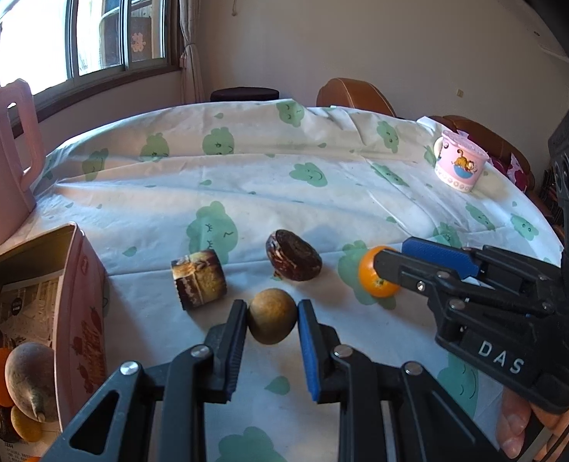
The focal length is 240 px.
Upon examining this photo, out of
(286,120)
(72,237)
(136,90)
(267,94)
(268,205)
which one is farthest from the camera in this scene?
(267,94)

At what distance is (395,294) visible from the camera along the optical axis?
0.161m

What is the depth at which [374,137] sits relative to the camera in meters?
0.356

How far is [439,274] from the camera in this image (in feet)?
0.301

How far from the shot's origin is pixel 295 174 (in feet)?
0.926

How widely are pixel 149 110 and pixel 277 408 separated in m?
1.967

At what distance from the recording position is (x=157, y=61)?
54.30 inches

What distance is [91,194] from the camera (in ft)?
0.705

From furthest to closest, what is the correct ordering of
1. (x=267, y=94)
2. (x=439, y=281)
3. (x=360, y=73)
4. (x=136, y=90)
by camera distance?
(x=360, y=73)
(x=267, y=94)
(x=136, y=90)
(x=439, y=281)

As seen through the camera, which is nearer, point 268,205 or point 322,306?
point 322,306

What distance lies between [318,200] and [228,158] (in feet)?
0.442

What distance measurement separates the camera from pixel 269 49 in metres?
1.789

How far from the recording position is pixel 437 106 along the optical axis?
1945mm

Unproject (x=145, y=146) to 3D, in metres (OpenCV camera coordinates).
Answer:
(-0.193, -0.123, 0.275)

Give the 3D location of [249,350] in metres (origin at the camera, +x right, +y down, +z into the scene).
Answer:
(-0.019, 0.068, 0.121)

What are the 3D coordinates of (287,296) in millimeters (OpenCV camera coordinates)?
(1, 33, 115)

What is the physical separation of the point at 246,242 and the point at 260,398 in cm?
11.7

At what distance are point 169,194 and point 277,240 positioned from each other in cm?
13.9

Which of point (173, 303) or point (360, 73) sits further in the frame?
point (360, 73)

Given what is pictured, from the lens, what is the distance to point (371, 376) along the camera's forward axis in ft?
0.202

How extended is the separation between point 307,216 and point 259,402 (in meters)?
0.158

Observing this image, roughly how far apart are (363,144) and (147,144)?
1.072ft

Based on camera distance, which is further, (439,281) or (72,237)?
(72,237)
